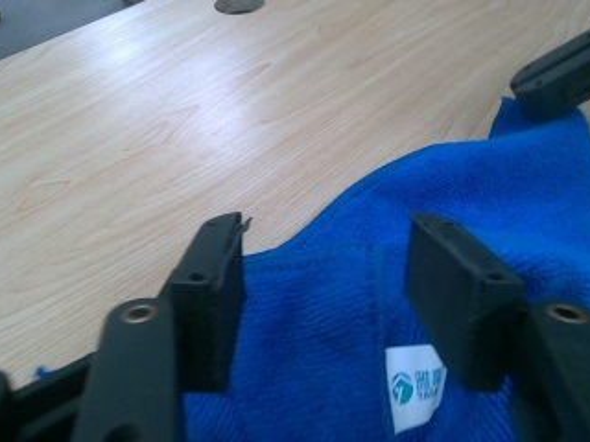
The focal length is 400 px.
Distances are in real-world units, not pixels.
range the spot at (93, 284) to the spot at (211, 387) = 14.1 centimetres
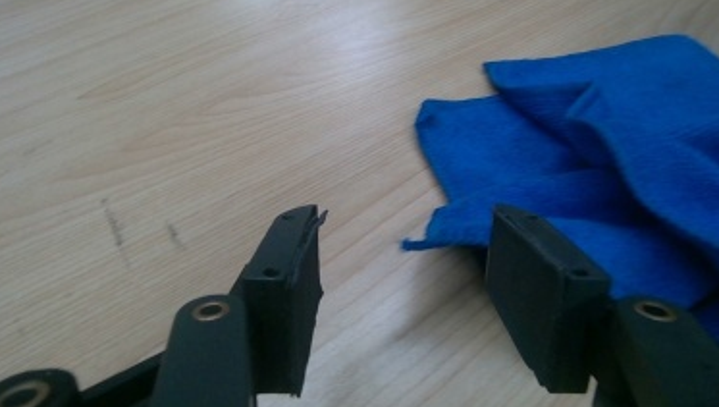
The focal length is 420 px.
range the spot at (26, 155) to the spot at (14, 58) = 9.1 centimetres
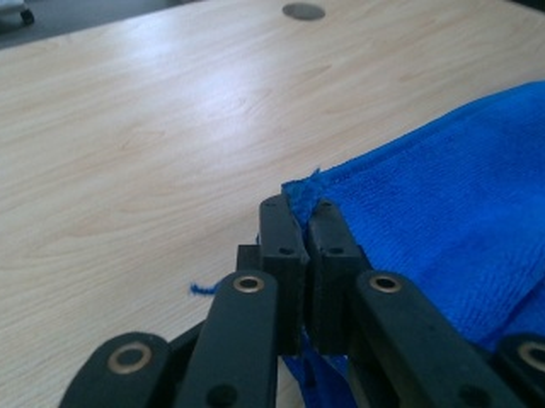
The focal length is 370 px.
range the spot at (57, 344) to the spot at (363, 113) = 25.6 centimetres
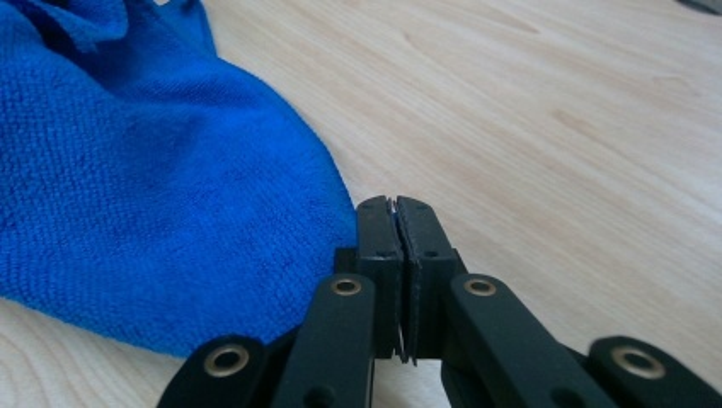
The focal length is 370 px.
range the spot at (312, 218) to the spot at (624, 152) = 14.5 centimetres
